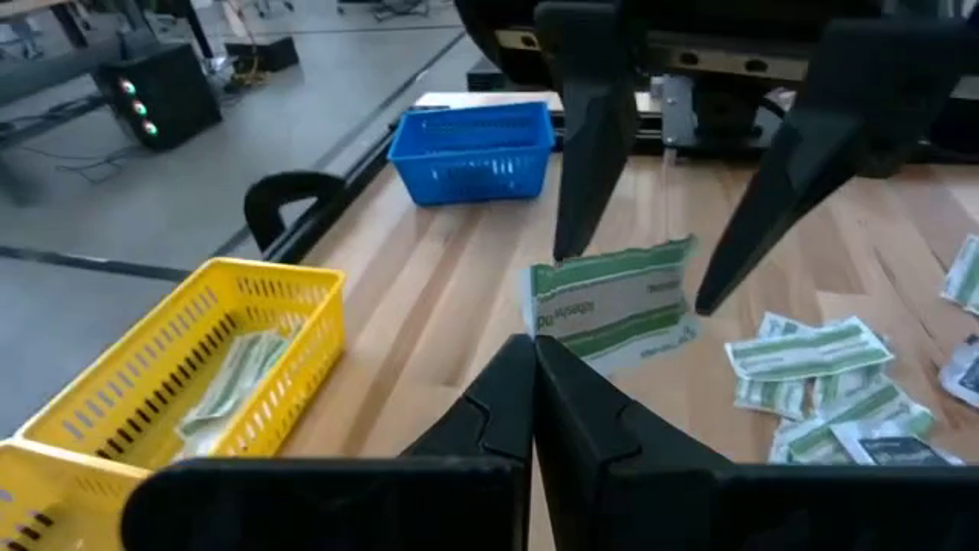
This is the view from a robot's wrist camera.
Operator: For the slowest grab of the green-white strip packet near x=878, y=404, should the gripper parked at the left or right edge of the picture be used?
Robot: left
Operator: Which side of the green-striped bandage packet near x=837, y=349 do I nudge, right or left, so it ends up farther from the middle of the image?
Robot: left
Operator: Gust hitting the green-white strip packet near x=878, y=404 on its outward-facing side: would it move left or right in the photo?
Robot: left
Operator: If a spotlight crossed the photo starting at the left edge, would it light the green-striped bandage packet near x=837, y=349 after or before lighting the centre?
Robot: after
